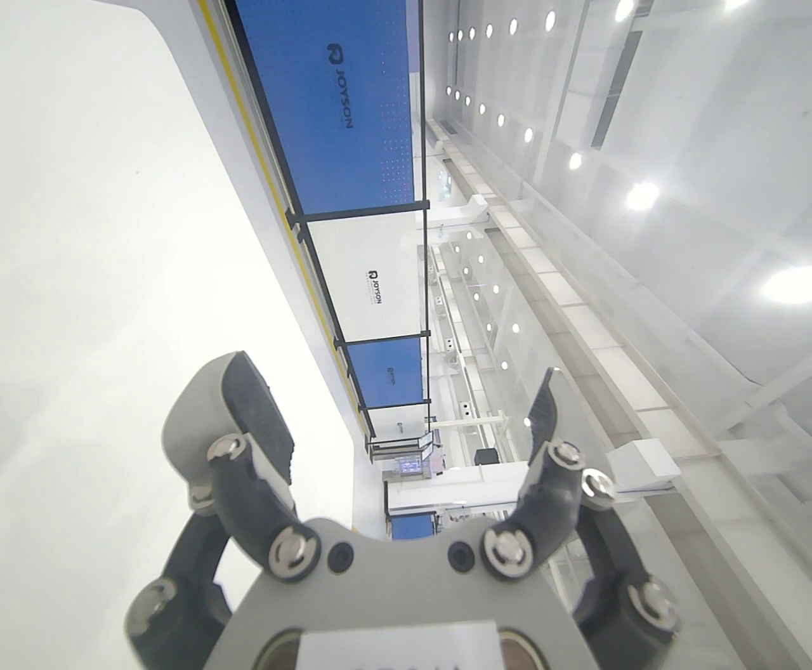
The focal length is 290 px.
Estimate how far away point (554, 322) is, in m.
4.372
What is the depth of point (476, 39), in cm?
626.9
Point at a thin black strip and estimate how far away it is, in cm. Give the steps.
Location: (415, 205)
Edges: (294, 219), (429, 204)
Apparent size = √((429 - 294)² + (219 - 204)²) = 136 px
True size ≈ 103.5 cm
Distance from the camera = focal length · true size / apparent size = 290 · 103.5 / 136 = 220.7 cm
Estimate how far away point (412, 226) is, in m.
2.169
